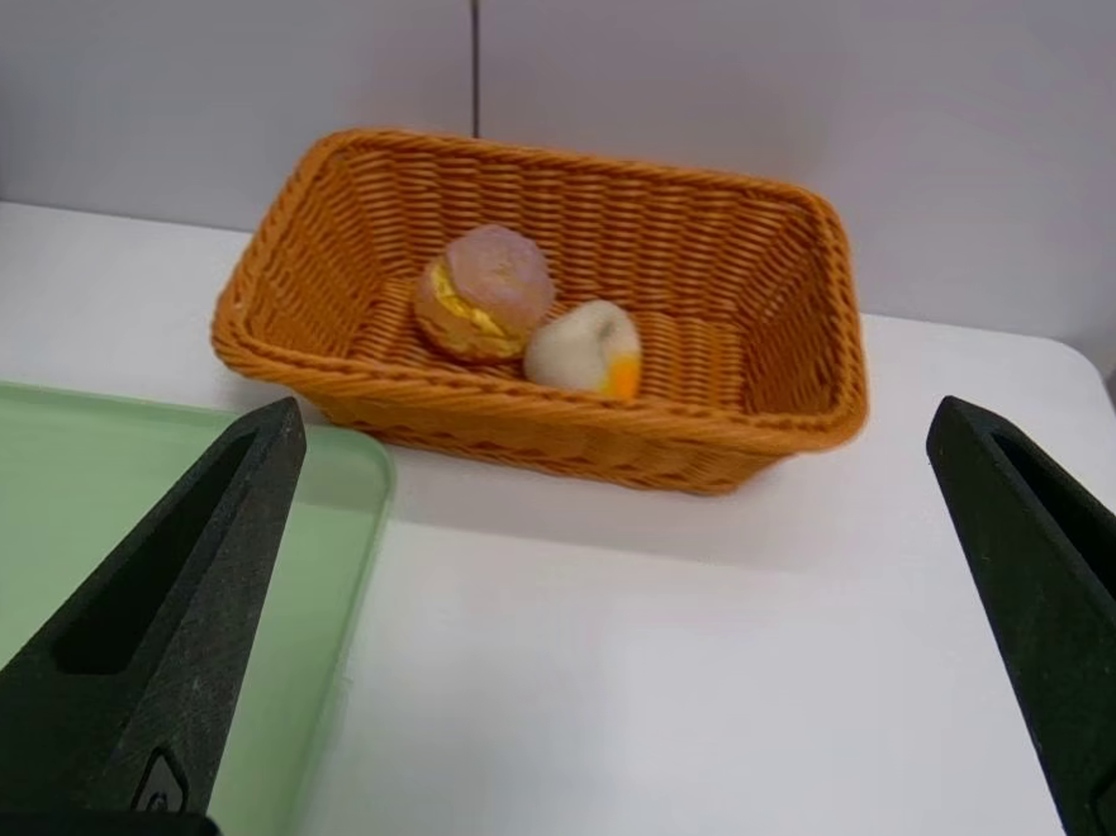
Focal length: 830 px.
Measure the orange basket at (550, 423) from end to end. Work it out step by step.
True span ≈ 29.5 cm
Edges: (235, 268), (863, 356)
Apparent span = sqrt((863 - 235)^2 + (356 - 268)^2) = 634 px
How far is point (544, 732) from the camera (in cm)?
34.5
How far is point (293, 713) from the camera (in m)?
0.343
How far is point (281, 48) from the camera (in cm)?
44.5
